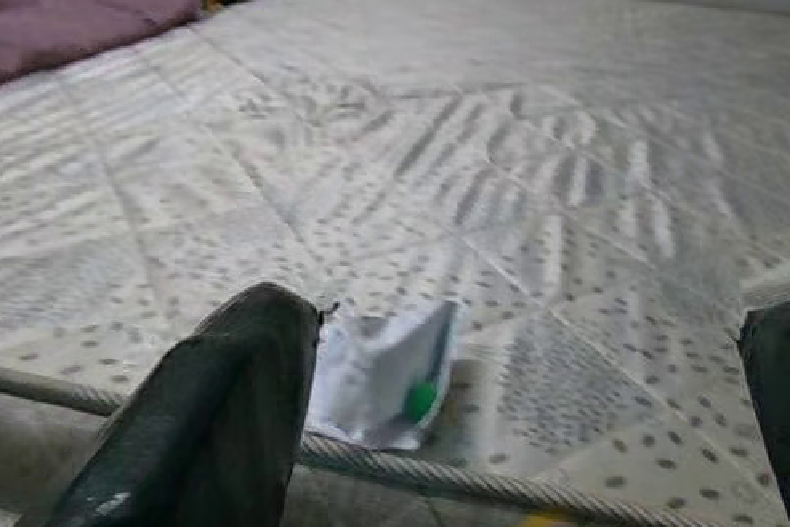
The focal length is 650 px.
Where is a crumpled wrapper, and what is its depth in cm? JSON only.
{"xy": [385, 377], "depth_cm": 28.6}
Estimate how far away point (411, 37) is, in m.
0.913
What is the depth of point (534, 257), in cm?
43.5
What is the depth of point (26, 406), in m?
0.307
